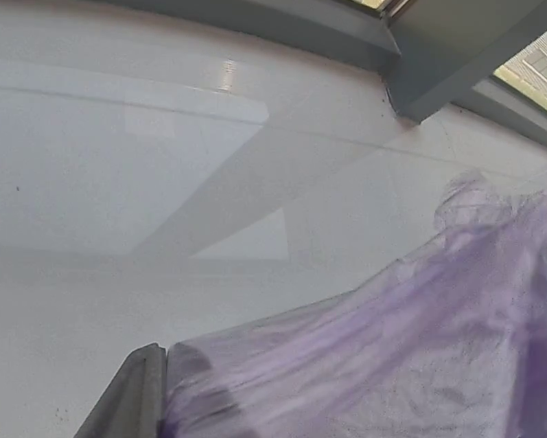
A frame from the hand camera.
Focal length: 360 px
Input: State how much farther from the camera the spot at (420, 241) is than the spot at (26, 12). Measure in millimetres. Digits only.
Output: 208
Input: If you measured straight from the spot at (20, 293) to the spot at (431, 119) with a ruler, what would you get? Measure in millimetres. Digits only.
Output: 610
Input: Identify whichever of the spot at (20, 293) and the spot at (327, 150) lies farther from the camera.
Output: spot at (327, 150)
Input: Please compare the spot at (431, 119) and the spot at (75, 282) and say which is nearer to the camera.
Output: spot at (75, 282)
